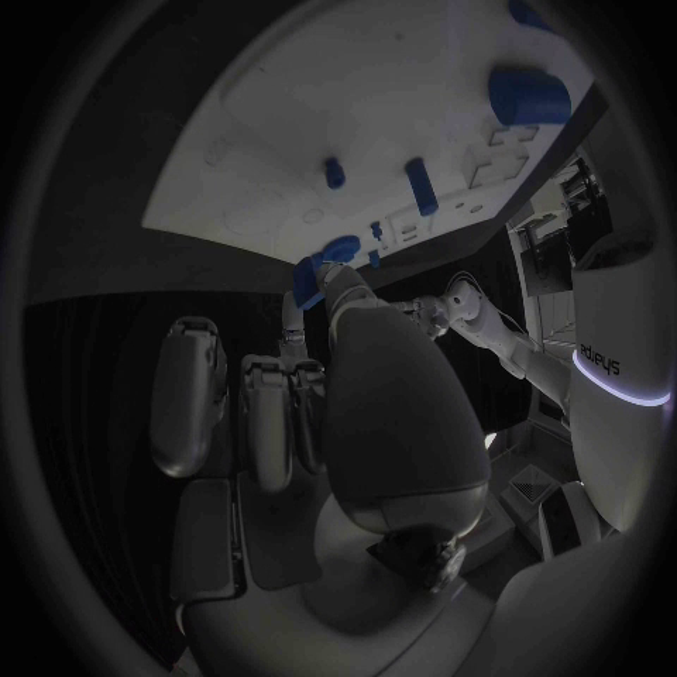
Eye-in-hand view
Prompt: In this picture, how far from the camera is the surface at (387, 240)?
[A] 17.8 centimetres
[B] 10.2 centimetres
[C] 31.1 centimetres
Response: [C] 31.1 centimetres

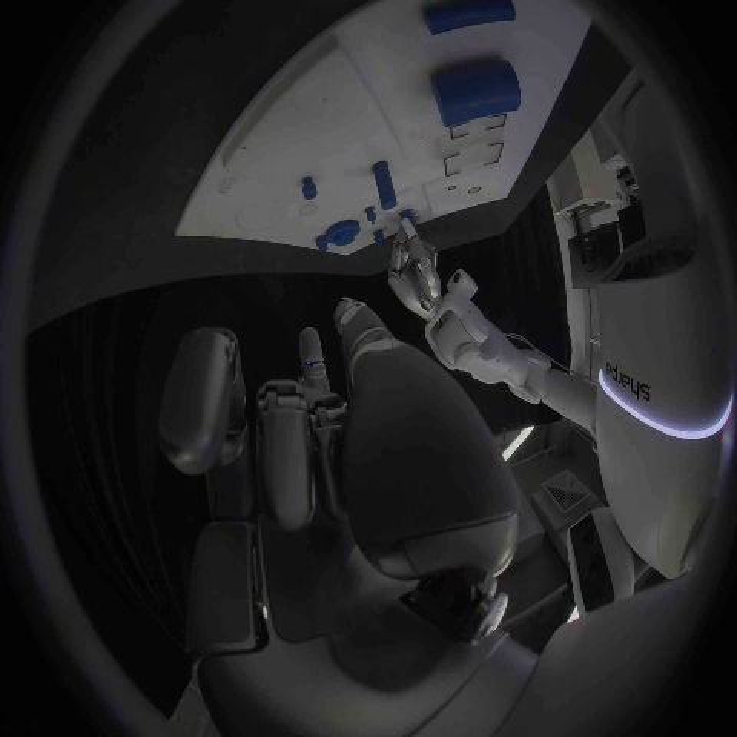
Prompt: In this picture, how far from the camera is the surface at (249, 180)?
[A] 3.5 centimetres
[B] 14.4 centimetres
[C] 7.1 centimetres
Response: [B] 14.4 centimetres

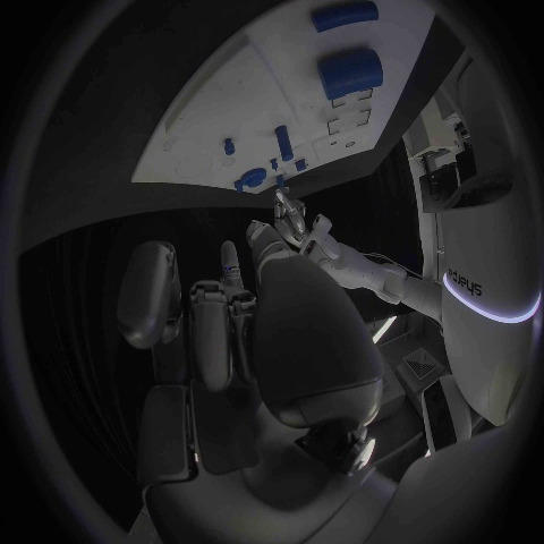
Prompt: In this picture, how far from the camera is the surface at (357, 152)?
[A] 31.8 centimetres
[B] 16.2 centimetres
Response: [A] 31.8 centimetres

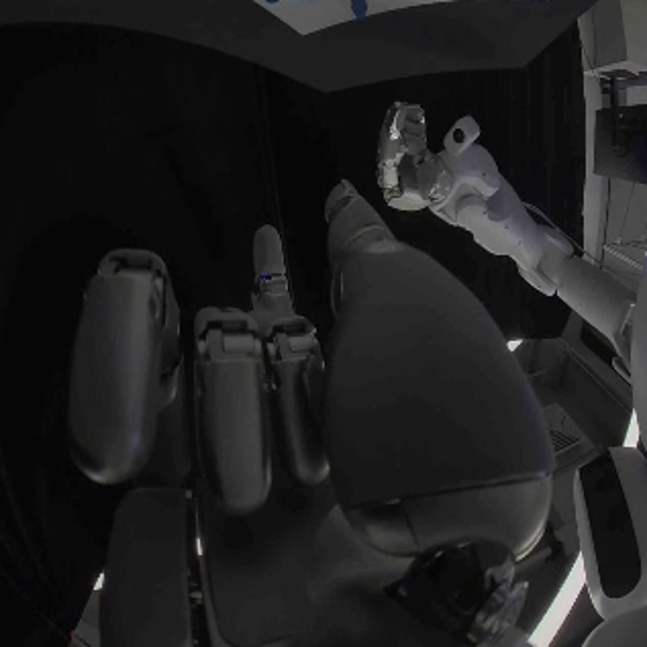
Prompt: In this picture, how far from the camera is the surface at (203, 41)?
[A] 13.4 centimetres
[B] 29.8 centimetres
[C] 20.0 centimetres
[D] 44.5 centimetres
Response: [B] 29.8 centimetres

